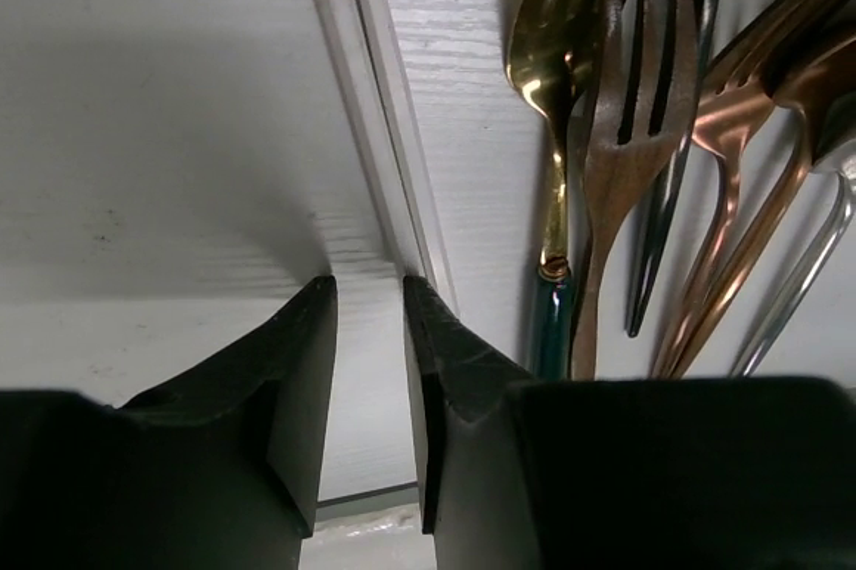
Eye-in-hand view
<question>Which direction, left or right, do you sweep the dark green handle to get it farther from the gripper, as the camera sees it?</question>
<answer>right</answer>
<question>Taking the gripper as zero, is the dark green handle's sideways error toward the camera's right or left?</question>
<answer>right</answer>
